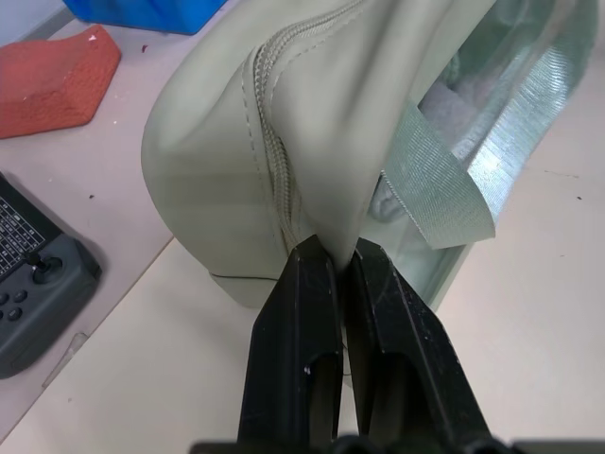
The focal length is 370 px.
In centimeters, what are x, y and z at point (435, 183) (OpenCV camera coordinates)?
(4.0, -1.3, 11.0)

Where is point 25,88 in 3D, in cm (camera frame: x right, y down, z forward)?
(-26.5, -13.4, 35.1)

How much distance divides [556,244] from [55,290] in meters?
0.298

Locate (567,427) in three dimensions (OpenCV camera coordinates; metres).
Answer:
(0.121, 0.091, 0.166)

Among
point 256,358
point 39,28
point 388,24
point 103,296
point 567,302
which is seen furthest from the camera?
point 39,28

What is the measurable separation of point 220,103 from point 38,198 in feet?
1.047

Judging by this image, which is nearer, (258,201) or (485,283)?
(258,201)

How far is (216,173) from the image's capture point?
0.322 feet

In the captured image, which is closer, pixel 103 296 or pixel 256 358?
pixel 256 358

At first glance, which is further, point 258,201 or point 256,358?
point 258,201

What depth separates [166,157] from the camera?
0.330 feet

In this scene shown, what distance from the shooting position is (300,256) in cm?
8.0

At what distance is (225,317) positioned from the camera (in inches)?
8.95

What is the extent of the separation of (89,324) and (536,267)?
0.279 m

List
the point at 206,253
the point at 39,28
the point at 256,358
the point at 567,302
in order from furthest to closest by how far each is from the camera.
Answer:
the point at 39,28 → the point at 567,302 → the point at 206,253 → the point at 256,358

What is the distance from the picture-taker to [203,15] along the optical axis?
406mm

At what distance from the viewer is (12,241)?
0.263 meters

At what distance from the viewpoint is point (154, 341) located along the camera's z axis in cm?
22.9

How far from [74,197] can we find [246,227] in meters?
0.274

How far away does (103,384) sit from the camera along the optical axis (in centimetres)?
22.2

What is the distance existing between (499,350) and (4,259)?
1.035 feet

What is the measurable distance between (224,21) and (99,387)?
21.5 cm

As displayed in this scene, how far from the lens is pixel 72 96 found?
0.346m
